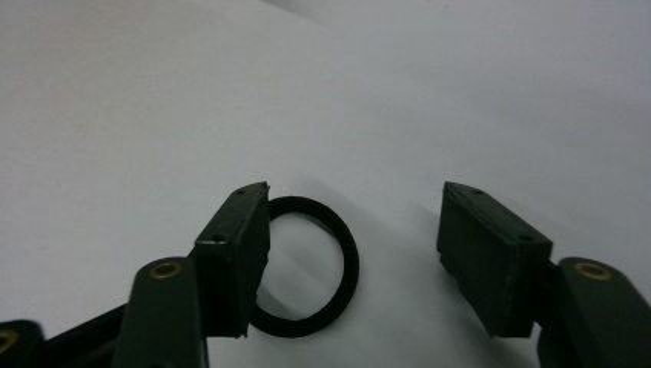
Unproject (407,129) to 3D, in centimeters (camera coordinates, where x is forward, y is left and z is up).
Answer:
(13.3, -3.3, 2.2)

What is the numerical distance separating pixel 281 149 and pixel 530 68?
0.357 ft

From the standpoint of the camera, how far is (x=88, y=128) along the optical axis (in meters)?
0.160

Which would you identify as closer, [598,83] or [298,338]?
[298,338]

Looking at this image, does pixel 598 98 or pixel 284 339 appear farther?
pixel 598 98

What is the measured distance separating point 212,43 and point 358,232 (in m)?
0.128

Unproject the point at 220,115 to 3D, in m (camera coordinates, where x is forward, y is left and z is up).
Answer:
(0.151, 0.047, 0.031)

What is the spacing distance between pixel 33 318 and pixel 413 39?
19.1 cm

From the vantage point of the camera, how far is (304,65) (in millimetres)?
157

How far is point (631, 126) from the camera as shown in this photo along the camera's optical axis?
0.120 m

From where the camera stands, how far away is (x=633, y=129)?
0.120 metres

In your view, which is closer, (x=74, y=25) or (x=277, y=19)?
(x=277, y=19)

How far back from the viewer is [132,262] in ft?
0.410

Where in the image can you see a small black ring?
(350, 266)

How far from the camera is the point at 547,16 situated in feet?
0.488

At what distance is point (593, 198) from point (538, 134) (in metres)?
0.029

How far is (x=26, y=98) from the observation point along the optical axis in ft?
0.577

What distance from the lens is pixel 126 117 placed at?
0.159 meters
